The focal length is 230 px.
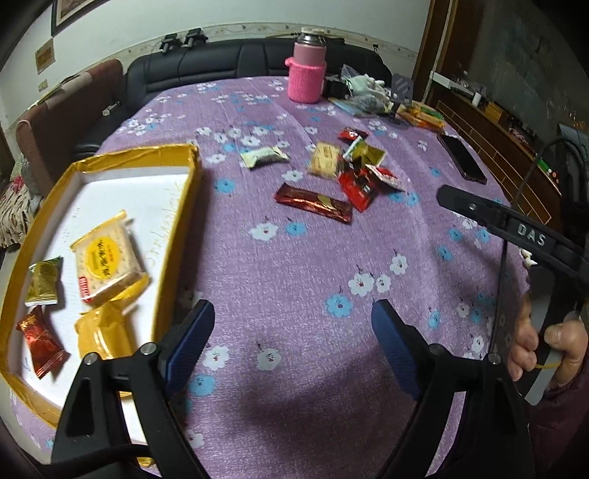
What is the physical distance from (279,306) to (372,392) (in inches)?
4.11

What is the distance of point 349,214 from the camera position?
238 millimetres

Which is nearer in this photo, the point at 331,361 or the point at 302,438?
the point at 302,438

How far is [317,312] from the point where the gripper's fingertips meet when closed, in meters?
0.055

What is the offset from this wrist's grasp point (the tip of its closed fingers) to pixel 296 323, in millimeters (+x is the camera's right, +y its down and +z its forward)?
(4, 28, 40)

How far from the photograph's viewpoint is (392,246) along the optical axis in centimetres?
22.5

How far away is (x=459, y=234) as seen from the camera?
24.6cm

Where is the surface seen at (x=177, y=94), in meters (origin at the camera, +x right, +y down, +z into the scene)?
(-0.313, -0.404, 0.461)

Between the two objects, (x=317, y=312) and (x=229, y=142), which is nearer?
(x=317, y=312)

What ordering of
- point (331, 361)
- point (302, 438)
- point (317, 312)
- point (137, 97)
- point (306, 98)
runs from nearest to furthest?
1. point (302, 438)
2. point (331, 361)
3. point (317, 312)
4. point (306, 98)
5. point (137, 97)

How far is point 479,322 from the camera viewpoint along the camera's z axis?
0.174m

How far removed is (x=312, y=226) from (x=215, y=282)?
4.33 inches

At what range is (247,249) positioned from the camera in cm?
20.7

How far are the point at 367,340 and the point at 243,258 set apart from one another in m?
0.129

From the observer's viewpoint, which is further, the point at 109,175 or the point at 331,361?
the point at 109,175

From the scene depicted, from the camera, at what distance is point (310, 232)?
22.6cm

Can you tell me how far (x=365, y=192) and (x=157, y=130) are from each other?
1.242 ft

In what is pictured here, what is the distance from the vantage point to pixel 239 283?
187mm

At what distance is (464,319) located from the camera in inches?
6.94

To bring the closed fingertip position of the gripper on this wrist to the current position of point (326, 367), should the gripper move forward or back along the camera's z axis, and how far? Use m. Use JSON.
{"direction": "forward", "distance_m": 0.020}

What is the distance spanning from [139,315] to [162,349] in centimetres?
11.7

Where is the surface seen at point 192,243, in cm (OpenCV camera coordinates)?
(-9.7, 0.1, 20.5)

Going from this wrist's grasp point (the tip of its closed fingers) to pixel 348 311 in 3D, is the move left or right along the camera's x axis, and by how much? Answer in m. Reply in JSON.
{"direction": "right", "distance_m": 0.047}

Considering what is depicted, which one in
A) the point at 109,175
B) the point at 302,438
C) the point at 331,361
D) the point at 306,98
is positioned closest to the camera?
the point at 302,438

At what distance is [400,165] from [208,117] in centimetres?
36.5

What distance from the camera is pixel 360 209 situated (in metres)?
0.248

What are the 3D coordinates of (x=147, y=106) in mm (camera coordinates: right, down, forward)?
(-367, -347, 411)
